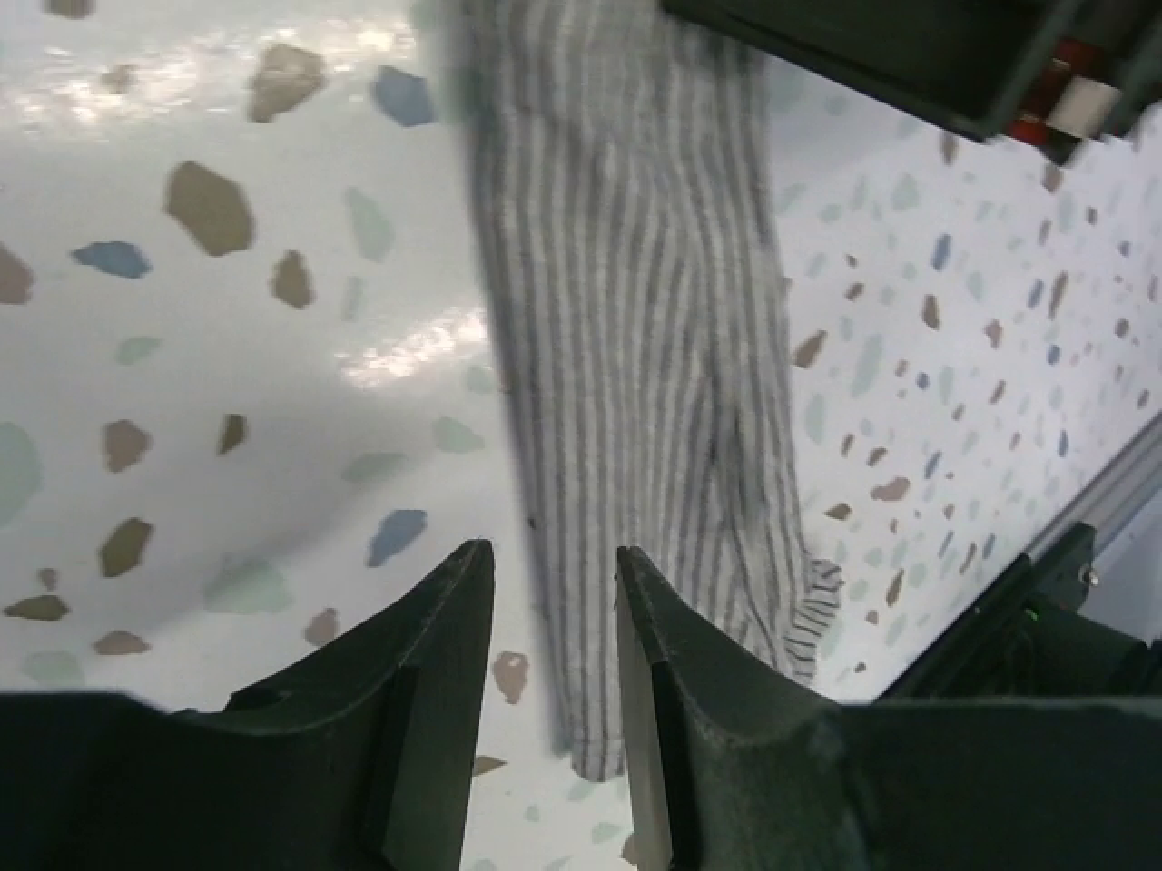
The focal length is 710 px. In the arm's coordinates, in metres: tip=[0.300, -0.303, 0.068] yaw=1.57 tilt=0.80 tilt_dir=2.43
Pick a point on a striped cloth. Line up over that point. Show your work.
Striped cloth: pixel (627, 234)
Where the gripper would land: (446, 485)
Offset right in the image ≈ 0.055 m
Offset up in the image ≈ 0.066 m
Image right, in the arm's axes = (cos(yaw), sin(yaw)) = (cos(1.57), sin(1.57)) = (0.001, 1.000)
Image up, in the arm's axes = (-sin(yaw), cos(yaw)) = (-1.000, 0.001)
Move = offset right · image right + offset up · image up = 0.055 · (0.001, 1.000) + 0.066 · (-1.000, 0.001) = (-0.066, 0.055) m
New position = tip + move = (0.300, -0.303) + (-0.066, 0.055) = (0.234, -0.248) m
Distance to move = √((-0.066)² + 0.055²) = 0.086 m
Lined up before moving (within 0.02 m)? 0.086 ≥ 0.02, so no
